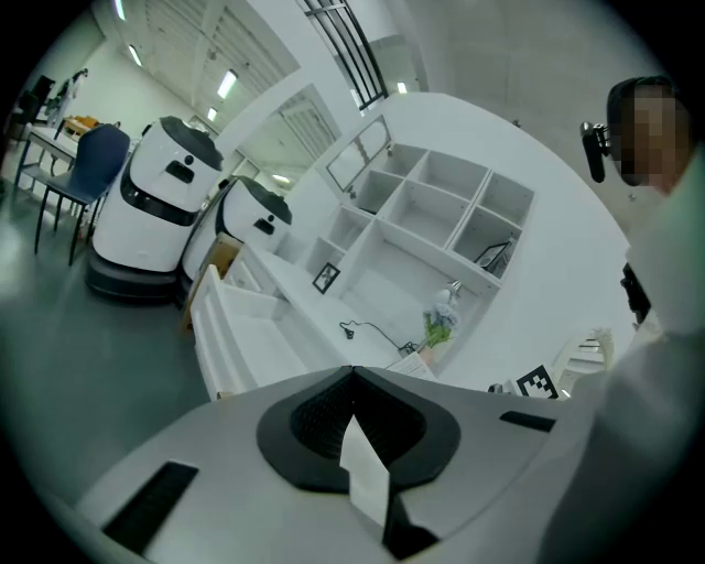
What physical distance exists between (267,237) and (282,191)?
5865 mm

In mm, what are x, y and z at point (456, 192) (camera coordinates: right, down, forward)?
(708, -621, 935)

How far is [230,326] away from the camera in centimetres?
23.3

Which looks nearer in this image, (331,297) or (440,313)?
(440,313)

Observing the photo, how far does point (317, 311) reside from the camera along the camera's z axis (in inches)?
21.83

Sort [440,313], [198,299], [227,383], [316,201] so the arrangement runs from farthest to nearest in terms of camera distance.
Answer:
[316,201]
[440,313]
[198,299]
[227,383]

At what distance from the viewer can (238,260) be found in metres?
0.696

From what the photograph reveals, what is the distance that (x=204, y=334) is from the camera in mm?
277

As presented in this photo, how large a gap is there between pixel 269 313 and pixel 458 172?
4.241 feet

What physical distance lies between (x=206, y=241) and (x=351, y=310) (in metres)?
1.084

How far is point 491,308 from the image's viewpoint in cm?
54.4

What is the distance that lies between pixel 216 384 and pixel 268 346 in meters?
0.198

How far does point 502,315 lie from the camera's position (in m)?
0.687

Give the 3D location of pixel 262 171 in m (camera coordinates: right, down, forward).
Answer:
(-3.391, -4.284, 5.173)

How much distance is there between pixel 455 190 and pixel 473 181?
14.2 centimetres

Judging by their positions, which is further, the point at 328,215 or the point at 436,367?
the point at 328,215

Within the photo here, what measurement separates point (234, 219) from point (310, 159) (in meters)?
3.048

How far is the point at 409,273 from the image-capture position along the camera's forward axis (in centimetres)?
95.7

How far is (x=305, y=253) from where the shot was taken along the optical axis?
3.338ft

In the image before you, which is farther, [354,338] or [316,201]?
[316,201]

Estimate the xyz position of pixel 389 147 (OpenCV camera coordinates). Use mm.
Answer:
(261, -958, 957)

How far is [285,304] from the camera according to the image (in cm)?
56.6

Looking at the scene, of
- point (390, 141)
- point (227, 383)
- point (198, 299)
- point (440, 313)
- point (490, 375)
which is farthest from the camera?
point (390, 141)
